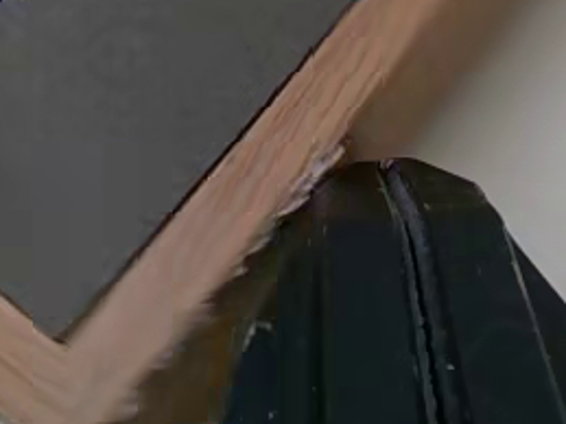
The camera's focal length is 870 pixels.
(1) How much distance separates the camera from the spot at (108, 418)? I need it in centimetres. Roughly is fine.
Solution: Around 8 centimetres.
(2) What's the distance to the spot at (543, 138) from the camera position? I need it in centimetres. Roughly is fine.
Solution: Around 11 centimetres.
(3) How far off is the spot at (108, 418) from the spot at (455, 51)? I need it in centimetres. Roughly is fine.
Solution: Around 6 centimetres.
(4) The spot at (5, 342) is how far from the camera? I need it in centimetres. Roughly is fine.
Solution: Around 9 centimetres.
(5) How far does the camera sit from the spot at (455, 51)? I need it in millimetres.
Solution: Around 110 millimetres.
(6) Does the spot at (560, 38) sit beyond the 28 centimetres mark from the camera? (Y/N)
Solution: N.
